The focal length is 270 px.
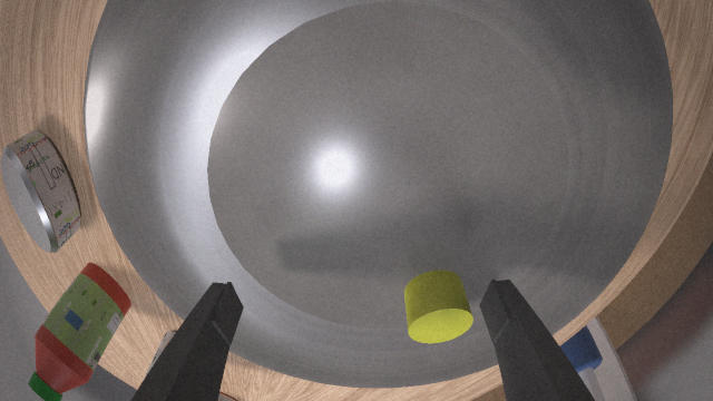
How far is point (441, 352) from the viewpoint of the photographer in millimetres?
141

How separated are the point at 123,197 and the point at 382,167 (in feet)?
0.36

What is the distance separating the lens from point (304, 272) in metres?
0.12

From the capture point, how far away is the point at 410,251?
107 millimetres

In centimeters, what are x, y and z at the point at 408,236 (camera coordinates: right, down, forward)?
(2.1, 1.4, 10.4)

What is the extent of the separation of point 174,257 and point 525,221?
162mm

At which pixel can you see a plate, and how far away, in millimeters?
(375, 164), 88 millimeters

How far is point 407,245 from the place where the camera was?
0.11 meters

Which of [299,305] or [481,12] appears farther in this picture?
[299,305]

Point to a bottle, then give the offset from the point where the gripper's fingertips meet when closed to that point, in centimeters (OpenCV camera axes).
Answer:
[98,323], offset (-20.3, 5.9, 2.6)

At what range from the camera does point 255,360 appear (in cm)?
13.9

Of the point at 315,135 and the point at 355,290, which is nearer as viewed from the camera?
the point at 315,135

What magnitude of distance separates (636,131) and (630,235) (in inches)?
2.18

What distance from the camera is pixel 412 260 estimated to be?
0.11 meters

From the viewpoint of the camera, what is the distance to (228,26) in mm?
61

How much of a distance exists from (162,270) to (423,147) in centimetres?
13.3

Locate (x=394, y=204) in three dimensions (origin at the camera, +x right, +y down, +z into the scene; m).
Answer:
(0.014, 0.001, 0.096)

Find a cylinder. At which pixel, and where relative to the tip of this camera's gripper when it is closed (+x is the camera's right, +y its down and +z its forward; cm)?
(437,306), offset (3.0, 0.5, 0.2)

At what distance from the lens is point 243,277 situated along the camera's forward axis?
120 millimetres
